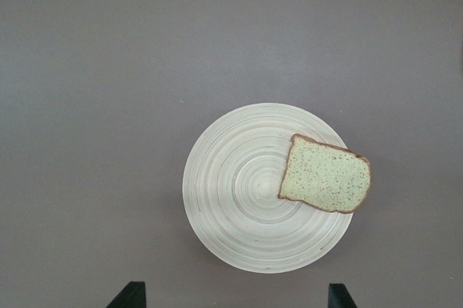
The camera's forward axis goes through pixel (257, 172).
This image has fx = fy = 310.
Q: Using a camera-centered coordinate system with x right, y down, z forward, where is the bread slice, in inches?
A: (4.6, 0.3, 20.3)
